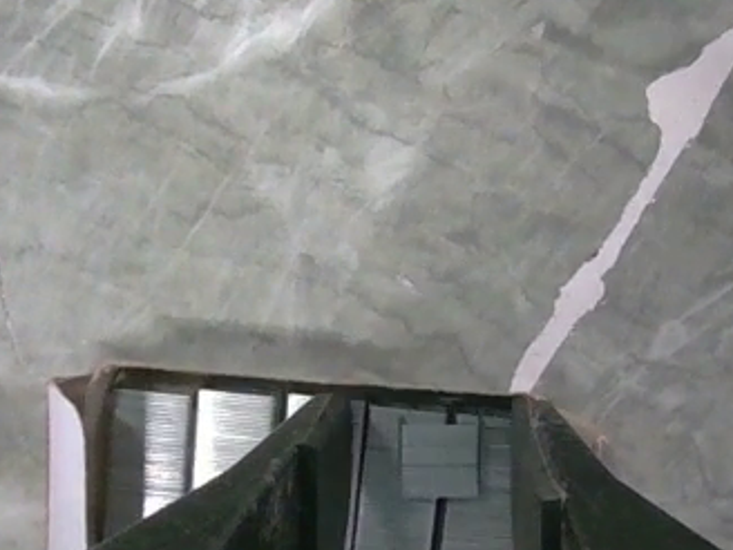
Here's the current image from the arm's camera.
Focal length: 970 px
camera to the open cardboard tray located at 72,470 distance pls
=> Approximately 14.8 centimetres
camera to the staples located at 430,537 distance pls
=> Approximately 15.5 centimetres
camera to the point at 617,510 distance pls
=> Approximately 9.3 centimetres
